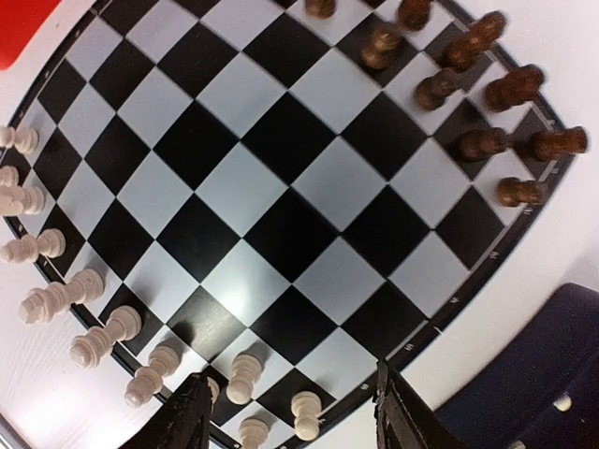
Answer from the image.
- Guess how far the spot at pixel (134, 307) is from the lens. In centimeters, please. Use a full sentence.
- The spot at pixel (134, 307) sits 15.4 cm from the camera.
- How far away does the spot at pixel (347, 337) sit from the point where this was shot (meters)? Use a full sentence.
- The estimated depth of the spot at pixel (347, 337) from the camera is 0.151 m.
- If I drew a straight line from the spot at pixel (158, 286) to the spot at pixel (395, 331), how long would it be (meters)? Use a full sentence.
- Measured in 3D, the distance from the spot at pixel (158, 286) to the spot at pixel (395, 331) is 0.121 m.
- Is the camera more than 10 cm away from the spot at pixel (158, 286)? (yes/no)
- yes
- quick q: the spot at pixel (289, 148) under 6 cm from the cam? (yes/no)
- no
